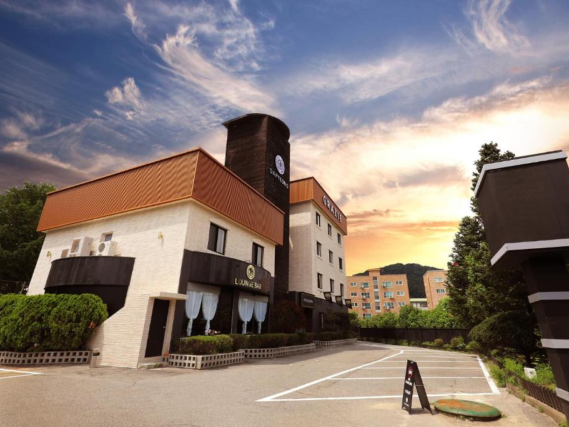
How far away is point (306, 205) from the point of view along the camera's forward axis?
3268 centimetres

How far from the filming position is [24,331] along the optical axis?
12.9 m

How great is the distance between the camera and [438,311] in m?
43.3

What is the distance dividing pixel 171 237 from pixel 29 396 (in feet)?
31.0

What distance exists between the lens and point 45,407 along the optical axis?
668cm

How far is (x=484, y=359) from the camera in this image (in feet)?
59.9

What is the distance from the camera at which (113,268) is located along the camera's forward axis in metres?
16.5

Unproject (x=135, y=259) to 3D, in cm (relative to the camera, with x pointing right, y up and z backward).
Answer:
(-816, -255, -1688)

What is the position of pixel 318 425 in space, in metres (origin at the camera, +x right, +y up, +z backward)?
(0.65, -4.08, -5.76)

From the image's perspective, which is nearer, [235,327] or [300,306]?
[235,327]

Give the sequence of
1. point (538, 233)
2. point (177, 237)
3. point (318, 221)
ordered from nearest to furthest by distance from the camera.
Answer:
point (538, 233) → point (177, 237) → point (318, 221)

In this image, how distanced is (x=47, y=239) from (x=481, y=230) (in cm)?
3054

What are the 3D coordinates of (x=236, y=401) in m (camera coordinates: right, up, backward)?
(-1.17, -4.61, -7.42)

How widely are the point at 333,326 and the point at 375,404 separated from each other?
24.5m

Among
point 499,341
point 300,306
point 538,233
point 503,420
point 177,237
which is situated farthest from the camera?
point 300,306

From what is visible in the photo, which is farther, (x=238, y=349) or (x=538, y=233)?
(x=238, y=349)

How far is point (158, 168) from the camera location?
18266mm

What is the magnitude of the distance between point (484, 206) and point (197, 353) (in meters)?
13.0

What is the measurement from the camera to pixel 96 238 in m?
19.4

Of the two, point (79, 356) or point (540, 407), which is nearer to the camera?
point (540, 407)

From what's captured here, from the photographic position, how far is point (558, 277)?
4.33 meters

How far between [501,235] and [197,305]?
14.9 m

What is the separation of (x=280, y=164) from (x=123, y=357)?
20.0 m
